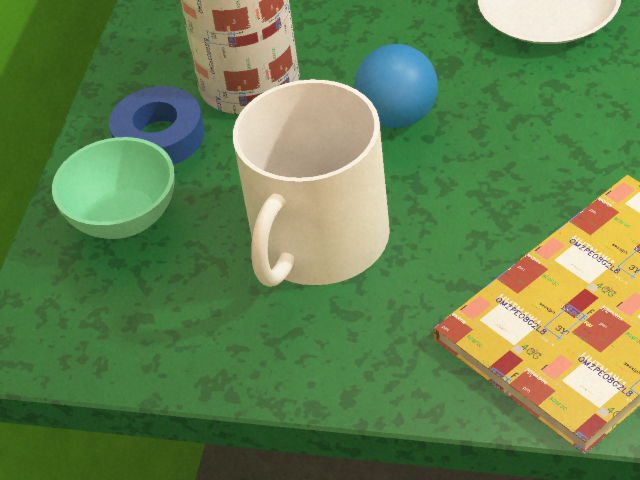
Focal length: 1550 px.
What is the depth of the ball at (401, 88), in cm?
105.2
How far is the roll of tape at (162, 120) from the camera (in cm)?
115.4
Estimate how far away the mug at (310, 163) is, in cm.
98.8
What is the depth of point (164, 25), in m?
1.19
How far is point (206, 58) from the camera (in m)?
1.08
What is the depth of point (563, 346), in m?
0.93
